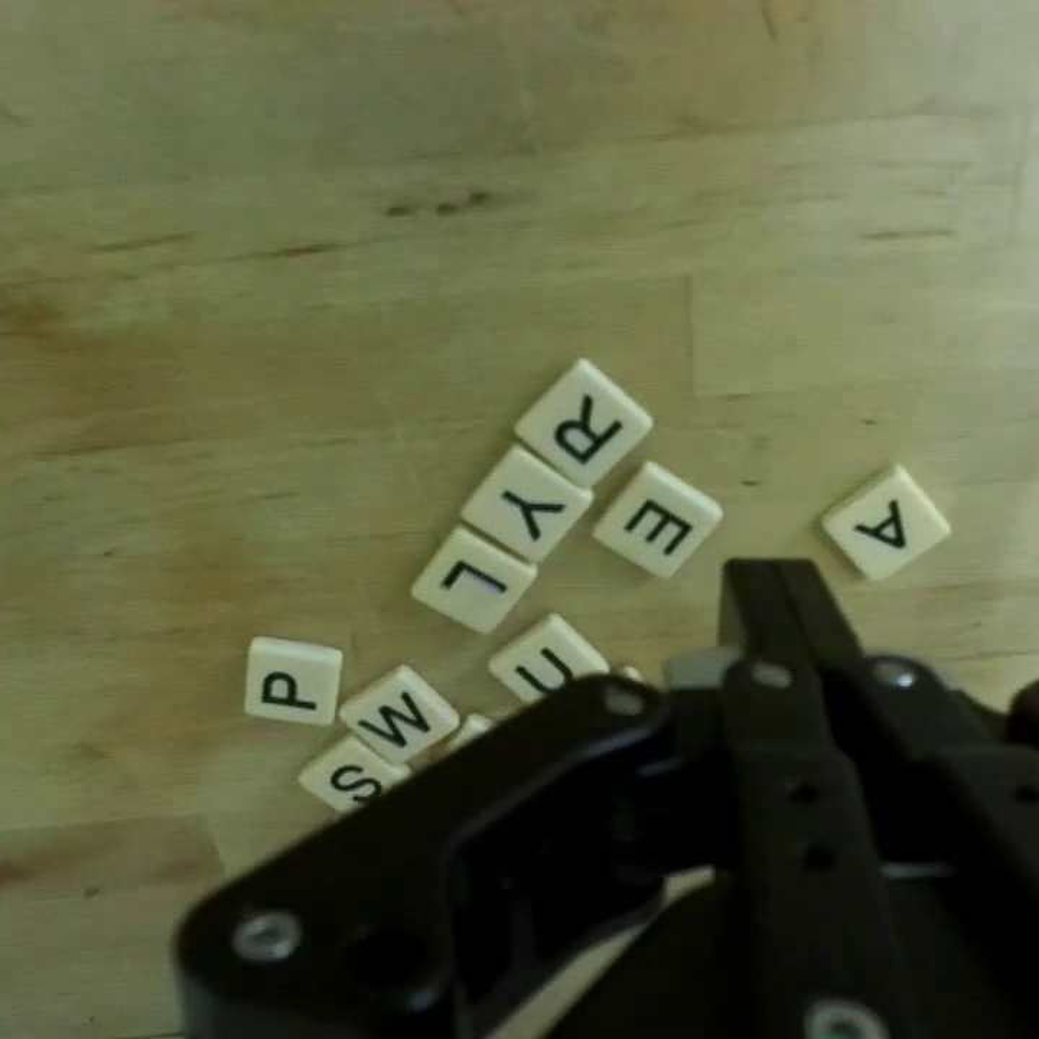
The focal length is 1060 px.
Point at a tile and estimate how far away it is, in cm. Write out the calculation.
Location: (888, 523)
Endpoints: (843, 556), (925, 494)
Span in the image = sqrt((925 - 843)^2 + (556 - 494)^2) = 103 px
Real span ≈ 2.0 cm
Distance = focal length * real span / span in the image = 1060 * 2.0 / 103 = 20.6 cm
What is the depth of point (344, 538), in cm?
20.9
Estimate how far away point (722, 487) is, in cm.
20.6
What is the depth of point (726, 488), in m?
0.206
